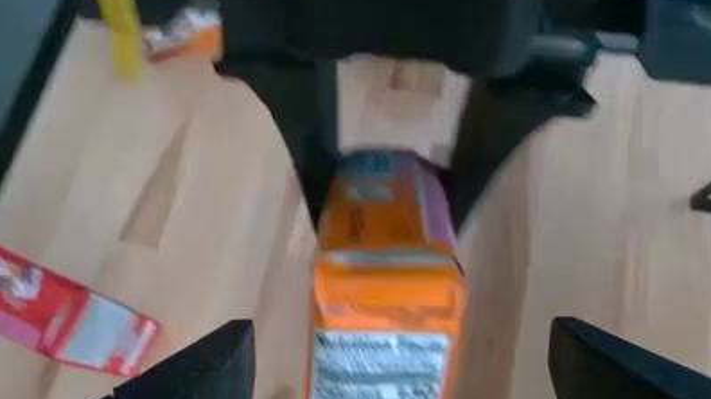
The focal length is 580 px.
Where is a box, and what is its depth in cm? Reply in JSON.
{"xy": [6, 293], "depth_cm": 29.4}
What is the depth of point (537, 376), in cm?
40.5
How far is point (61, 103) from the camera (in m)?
0.470
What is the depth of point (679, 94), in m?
0.473
